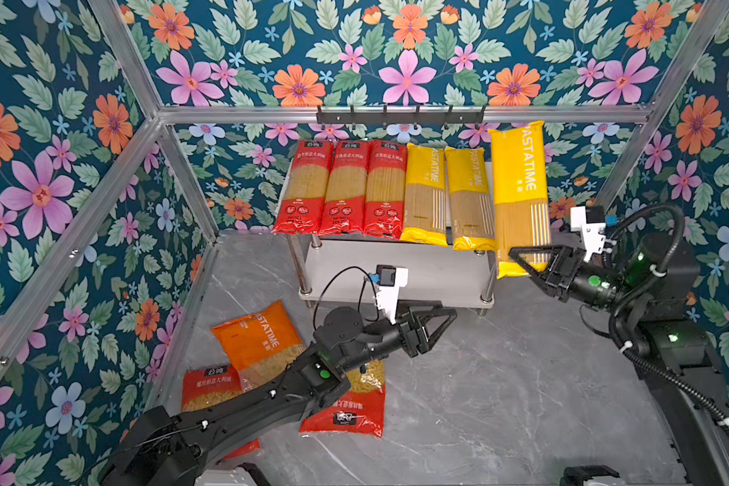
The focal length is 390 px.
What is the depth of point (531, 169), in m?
0.642
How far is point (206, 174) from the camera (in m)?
1.113
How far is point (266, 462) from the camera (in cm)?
82.7
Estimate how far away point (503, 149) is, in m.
0.677
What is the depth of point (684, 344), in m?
0.463
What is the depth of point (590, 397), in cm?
90.2
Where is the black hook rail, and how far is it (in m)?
(353, 119), 0.938 m
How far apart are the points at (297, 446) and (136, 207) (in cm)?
66.0
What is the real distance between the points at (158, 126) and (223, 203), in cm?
28.4
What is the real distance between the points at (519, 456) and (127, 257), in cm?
96.4
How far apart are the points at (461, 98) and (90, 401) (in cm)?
103.3
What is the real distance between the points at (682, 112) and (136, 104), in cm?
124.2
